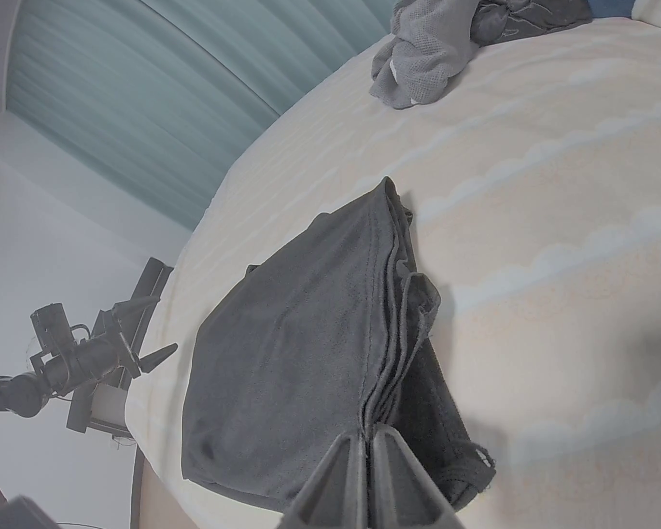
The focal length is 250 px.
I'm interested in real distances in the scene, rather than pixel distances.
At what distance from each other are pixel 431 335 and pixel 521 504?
87 mm

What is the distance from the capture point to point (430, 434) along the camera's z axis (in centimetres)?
8.5

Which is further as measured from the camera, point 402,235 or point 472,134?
point 472,134

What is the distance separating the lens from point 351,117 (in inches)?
15.59

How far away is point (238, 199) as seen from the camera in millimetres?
686

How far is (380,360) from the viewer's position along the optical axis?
0.107 metres

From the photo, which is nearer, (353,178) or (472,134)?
(472,134)

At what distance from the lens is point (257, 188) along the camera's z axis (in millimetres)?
588

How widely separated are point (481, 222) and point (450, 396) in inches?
3.93

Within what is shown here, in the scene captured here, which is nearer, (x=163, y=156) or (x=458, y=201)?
(x=458, y=201)

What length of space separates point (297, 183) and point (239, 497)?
38.9 centimetres

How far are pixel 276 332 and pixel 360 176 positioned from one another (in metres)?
0.175

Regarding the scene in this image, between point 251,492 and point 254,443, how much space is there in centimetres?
3.5

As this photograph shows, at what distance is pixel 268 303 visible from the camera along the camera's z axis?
0.714ft

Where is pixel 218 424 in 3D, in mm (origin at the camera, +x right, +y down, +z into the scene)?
(-101, 134, 183)

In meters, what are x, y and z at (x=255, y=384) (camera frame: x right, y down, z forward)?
(-0.059, 0.089, 0.176)

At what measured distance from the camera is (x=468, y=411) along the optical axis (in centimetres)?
8.6

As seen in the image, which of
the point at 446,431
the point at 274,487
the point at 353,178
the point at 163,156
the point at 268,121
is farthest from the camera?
the point at 163,156

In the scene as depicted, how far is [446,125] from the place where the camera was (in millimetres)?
205

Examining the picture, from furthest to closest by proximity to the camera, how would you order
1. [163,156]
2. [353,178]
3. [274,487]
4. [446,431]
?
[163,156] > [353,178] > [274,487] > [446,431]

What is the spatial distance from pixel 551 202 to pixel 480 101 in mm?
147

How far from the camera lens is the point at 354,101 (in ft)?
1.489

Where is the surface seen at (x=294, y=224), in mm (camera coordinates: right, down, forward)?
(-44, -49, 311)
